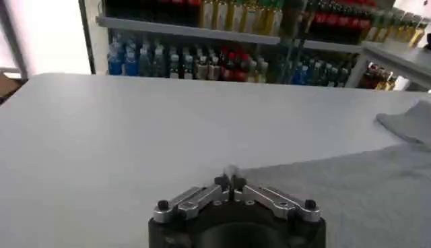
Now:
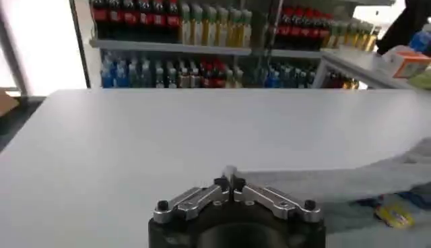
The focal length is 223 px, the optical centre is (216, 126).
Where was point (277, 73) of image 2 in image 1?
[305, 68]
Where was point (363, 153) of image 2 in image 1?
out of view
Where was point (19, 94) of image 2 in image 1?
[19, 75]
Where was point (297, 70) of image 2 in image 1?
[328, 65]
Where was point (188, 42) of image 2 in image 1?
[210, 26]
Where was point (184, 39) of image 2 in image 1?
[205, 22]
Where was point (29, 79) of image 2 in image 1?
[30, 58]
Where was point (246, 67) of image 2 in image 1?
[272, 59]
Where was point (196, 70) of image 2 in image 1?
[215, 59]
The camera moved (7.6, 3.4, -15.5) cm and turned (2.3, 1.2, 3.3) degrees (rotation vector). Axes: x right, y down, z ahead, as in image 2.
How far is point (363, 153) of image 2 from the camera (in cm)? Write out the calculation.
Match in image 1: out of view, so can't triangulate
Depth ≈ 42.8 cm
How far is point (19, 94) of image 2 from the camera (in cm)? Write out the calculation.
Match in image 1: (19, 75)
Lens distortion: small
Without the rotation = (19, 75) rotated by (-2.3, -1.2, -3.3) degrees = (10, 95)
Parallax in x = 10 - 19 = -9 px, too small to triangulate
Depth ≈ 171.4 cm
